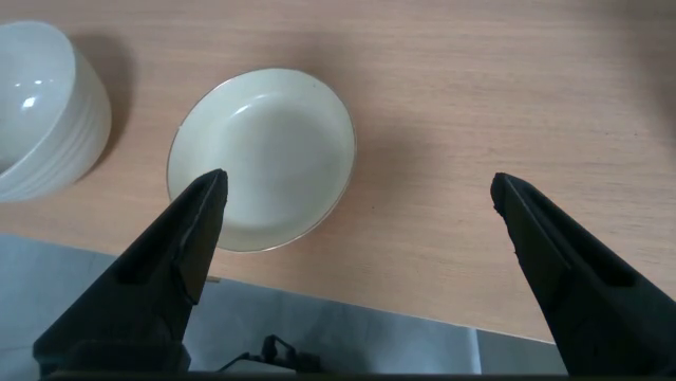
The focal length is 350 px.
Taking the spot at <297, 285> as the closer one, how much farther is the spot at <20, 124>? -> Approximately 0.062 m.
Where along the depth axis is the shallow dish seen at <263, 158>, counting from the camera? -> Approximately 0.296 m.
Estimate depth: the spot at <337, 179>. -> Approximately 0.276 m.
Please determine how far apart the shallow dish seen at <263, 158> and the spot at <273, 327> are. -> Approximately 0.837 m.
So how far away from us is the spot at <580, 108> in this picture? -> Approximately 0.275 m.
Give me the range from the camera to the spot at <580, 92>. -> Approximately 0.281 m.
